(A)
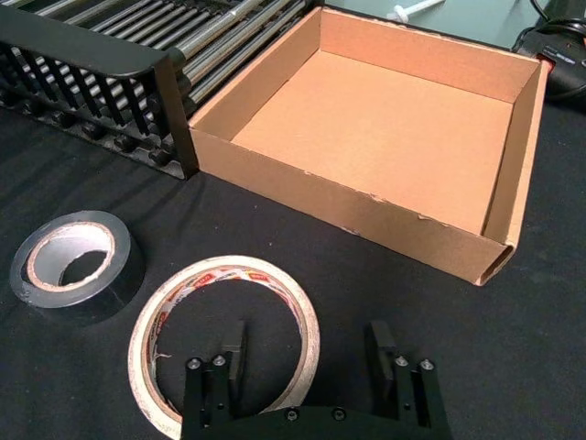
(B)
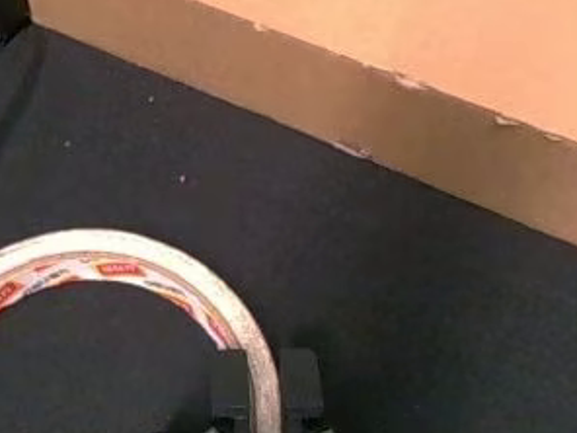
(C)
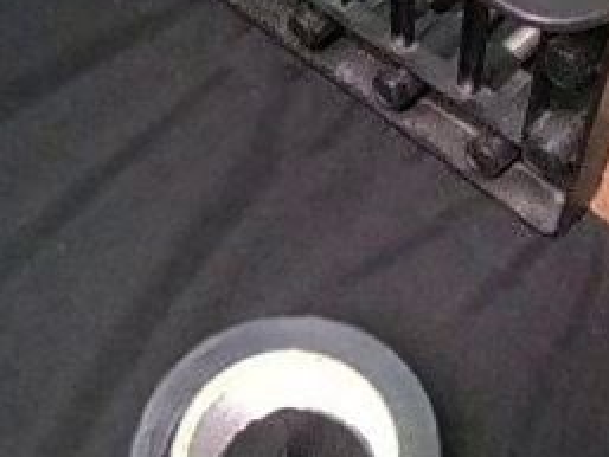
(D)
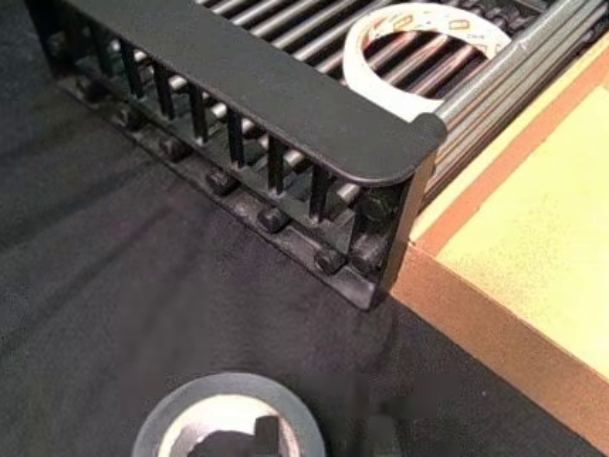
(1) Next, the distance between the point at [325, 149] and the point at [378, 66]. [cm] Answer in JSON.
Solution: {"value_cm": 17.0}
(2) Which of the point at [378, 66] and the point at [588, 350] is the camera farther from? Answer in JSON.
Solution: {"value": "point at [378, 66]"}
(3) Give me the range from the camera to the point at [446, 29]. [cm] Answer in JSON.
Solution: {"value_cm": 32.6}
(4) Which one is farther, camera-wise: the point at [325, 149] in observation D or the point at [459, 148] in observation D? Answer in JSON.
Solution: {"value": "point at [459, 148] in observation D"}
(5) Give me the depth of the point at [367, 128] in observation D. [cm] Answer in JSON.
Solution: {"value_cm": 16.6}
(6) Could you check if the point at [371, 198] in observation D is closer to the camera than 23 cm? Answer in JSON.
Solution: {"value": true}
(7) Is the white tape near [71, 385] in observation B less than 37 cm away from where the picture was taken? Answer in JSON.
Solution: {"value": true}
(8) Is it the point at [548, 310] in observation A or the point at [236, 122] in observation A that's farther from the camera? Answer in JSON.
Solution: {"value": "point at [236, 122] in observation A"}
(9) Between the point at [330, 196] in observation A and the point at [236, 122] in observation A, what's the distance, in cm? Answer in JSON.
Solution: {"value_cm": 11.0}
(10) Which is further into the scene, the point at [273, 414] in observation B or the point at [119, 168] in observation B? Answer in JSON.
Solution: {"value": "point at [119, 168] in observation B"}
